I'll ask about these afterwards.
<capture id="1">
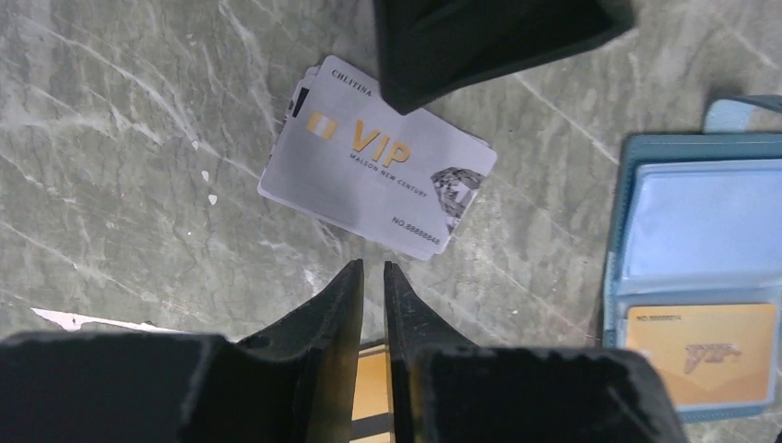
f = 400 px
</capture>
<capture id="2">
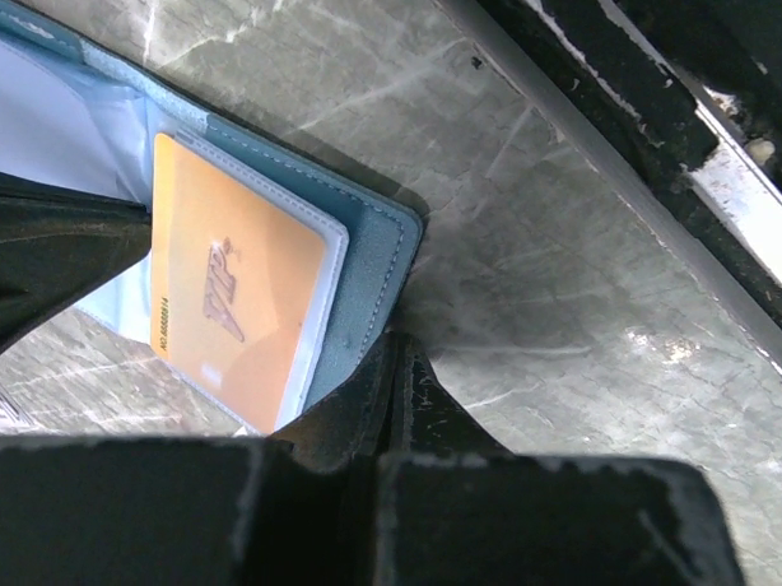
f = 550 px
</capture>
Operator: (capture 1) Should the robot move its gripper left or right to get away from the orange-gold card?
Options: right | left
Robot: left
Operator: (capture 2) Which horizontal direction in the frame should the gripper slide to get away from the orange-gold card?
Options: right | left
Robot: right
